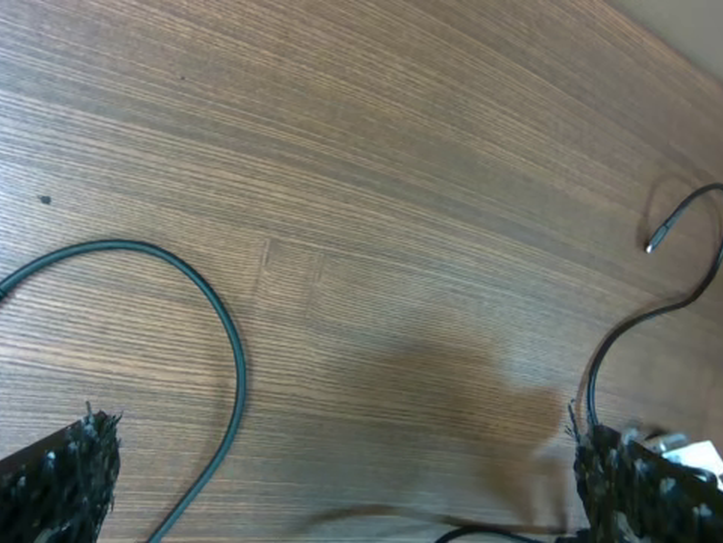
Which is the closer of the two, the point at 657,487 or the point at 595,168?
the point at 657,487
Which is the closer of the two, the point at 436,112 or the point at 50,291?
the point at 50,291
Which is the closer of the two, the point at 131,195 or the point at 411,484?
the point at 131,195
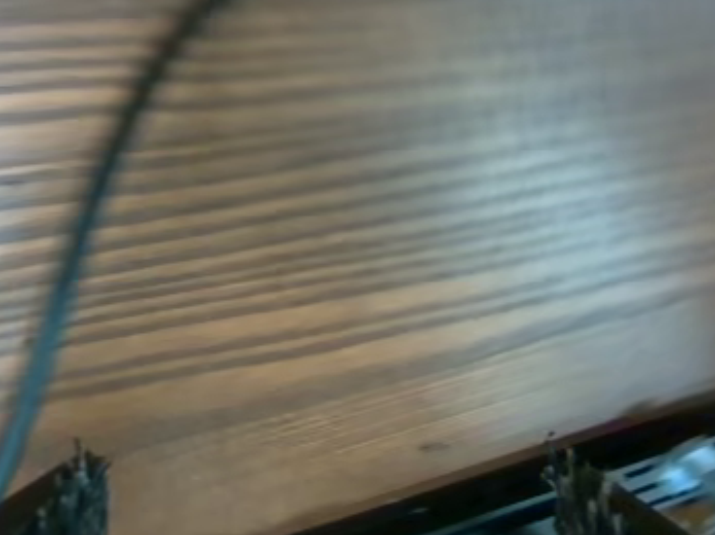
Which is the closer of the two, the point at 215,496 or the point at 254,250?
the point at 254,250
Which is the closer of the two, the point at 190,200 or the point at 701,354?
the point at 190,200
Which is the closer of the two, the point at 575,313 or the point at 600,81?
the point at 600,81
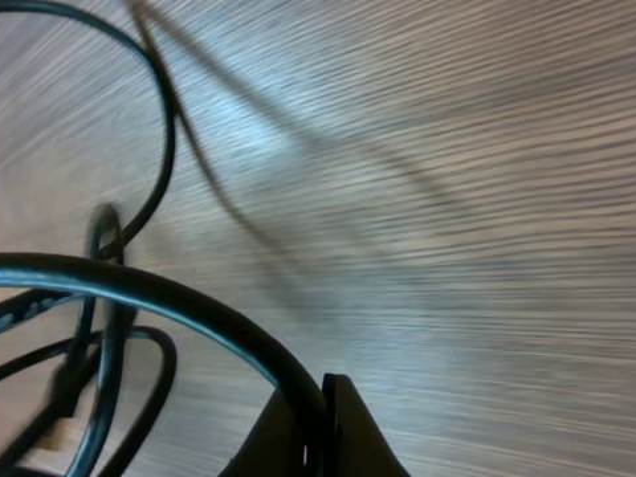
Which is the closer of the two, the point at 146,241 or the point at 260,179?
the point at 260,179
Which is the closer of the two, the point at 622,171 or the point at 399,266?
the point at 622,171
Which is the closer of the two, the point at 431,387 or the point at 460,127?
the point at 460,127
